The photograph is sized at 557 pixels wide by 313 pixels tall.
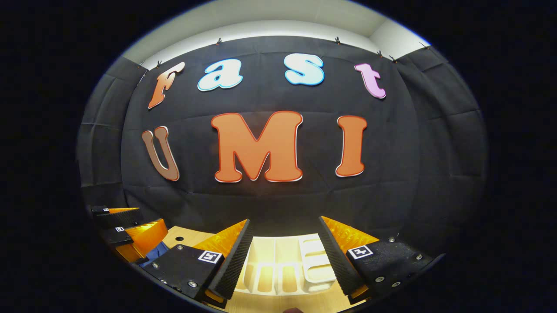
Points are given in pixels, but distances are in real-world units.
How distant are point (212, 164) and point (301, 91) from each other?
483mm

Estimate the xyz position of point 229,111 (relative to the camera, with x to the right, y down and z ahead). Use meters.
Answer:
(-0.189, -0.209, 0.483)

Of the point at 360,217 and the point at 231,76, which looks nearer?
the point at 231,76

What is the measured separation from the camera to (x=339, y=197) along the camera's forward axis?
1.806 feet

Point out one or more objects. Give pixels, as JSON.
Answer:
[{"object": "schoolbag", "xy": [157, 252]}]

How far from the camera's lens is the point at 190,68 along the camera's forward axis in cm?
44.6

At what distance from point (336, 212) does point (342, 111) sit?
0.503 meters

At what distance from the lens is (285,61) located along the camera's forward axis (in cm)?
47.4

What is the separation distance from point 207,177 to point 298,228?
0.503 m

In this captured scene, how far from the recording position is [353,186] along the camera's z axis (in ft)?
1.776

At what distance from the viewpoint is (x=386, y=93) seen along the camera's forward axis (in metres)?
0.498

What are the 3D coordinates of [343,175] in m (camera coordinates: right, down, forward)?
(0.264, 0.071, 0.525)

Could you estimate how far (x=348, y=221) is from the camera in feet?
1.908

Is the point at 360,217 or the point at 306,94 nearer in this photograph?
the point at 306,94

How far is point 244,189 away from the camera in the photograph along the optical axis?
0.545 m

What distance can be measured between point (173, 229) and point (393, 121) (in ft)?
4.677

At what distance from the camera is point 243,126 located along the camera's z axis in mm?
484
